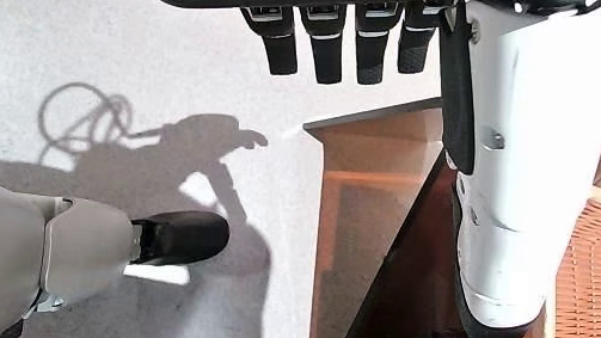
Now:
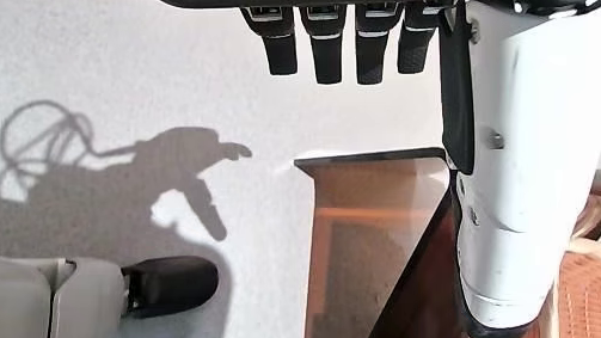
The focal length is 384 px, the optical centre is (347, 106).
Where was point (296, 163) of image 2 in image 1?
[305, 126]
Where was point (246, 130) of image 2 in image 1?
[256, 93]
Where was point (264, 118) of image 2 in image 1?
[274, 81]
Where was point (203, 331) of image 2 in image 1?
[215, 281]
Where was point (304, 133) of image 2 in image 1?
[313, 96]
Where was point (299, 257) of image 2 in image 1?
[308, 216]
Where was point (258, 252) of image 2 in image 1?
[268, 210]
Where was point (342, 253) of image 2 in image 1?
[351, 214]
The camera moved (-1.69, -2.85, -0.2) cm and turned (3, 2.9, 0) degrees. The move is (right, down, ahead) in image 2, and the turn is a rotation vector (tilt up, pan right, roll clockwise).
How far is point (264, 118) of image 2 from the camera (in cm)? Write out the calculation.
In image 1: (274, 81)
Lens distortion: small
With the camera's turn undone = (274, 81) rotated by (-3, -2.9, 0) degrees = (254, 101)
Disparity in y = 101 − 118 = -17 px
Pixels from centre = 101 − 106 = -5 px
Depth = (focal length × move down − pixels from centre × move ahead) ÷ disparity = (384 × (-2.85) − (-5) × (-0.2)) ÷ (-17) = (-1094.4 − 1) ÷ (-17) = -1095.4 ÷ (-17) = 64.4 cm
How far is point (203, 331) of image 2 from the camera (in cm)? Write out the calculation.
In image 1: (215, 281)
Lens distortion: small
With the camera's turn undone = (215, 281) rotated by (-3, -2.9, 0) degrees = (189, 310)
Disparity in y = 310 − 331 = -21 px
Pixels from centre = 310 − 106 = 204 px
Depth = (focal length × move down − pixels from centre × move ahead) ÷ disparity = (384 × (-2.85) − 204 × (-0.2)) ÷ (-21) = (-1094.4 − (-40.8)) ÷ (-21) = -1053.6 ÷ (-21) = 50.2 cm
